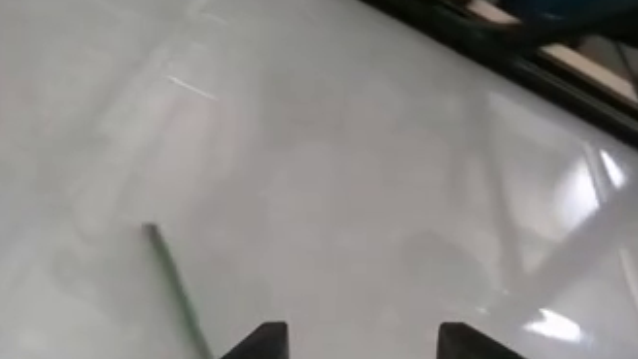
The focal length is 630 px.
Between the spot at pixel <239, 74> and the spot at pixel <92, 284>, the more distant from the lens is the spot at pixel <239, 74>.
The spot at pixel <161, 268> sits 26.6 centimeters from the camera.
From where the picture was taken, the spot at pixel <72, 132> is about 30.2 centimeters away.
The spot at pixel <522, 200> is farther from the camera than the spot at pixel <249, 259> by 15.6 centimeters.
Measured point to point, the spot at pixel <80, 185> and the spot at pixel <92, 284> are 5.5 centimeters apart.
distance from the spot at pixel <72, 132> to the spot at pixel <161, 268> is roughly 8.7 centimeters
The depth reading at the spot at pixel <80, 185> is 28.1 centimeters.
